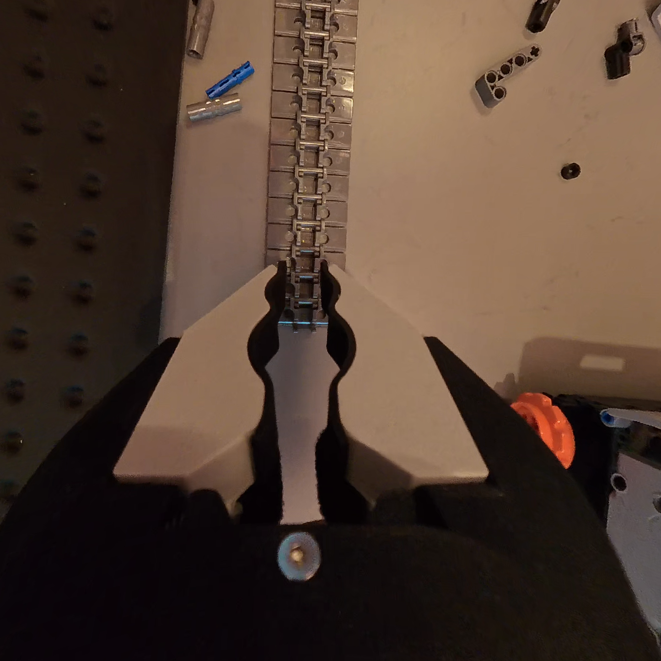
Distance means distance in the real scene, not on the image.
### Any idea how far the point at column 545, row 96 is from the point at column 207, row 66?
16.7 cm

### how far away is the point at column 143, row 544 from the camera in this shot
5.1 cm

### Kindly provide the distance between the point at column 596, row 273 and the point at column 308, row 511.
19.6 cm

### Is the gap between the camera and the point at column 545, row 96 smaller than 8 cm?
No

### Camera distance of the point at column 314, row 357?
18.6 cm

